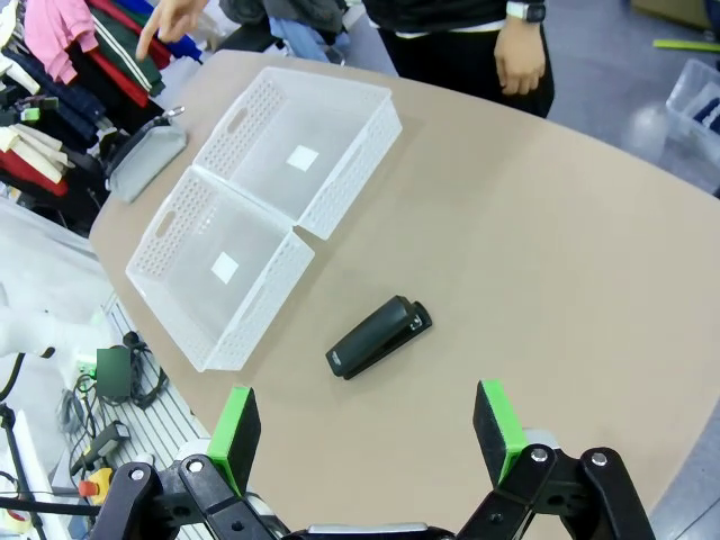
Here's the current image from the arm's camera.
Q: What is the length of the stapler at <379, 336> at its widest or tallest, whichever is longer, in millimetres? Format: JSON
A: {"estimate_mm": 119}
